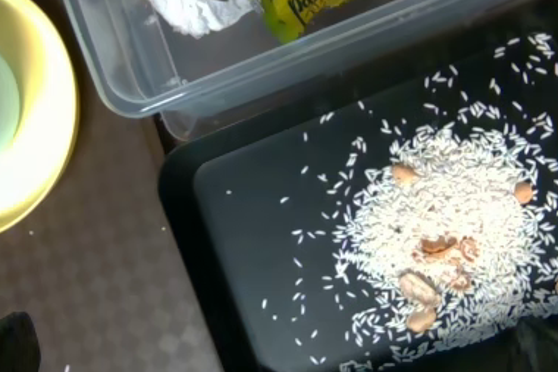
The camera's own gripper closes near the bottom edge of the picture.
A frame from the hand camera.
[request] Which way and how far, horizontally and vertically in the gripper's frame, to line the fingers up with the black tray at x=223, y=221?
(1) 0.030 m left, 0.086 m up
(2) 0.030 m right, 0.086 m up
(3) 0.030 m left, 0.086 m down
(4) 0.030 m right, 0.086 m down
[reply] (3)
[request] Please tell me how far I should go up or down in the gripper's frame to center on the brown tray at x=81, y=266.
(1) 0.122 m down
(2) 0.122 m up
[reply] (1)
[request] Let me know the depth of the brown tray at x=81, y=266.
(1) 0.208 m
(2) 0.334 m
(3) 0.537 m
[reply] (2)
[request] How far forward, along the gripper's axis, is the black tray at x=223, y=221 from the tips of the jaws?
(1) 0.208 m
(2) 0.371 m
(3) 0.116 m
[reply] (1)
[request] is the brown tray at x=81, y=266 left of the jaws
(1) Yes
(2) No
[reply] (1)
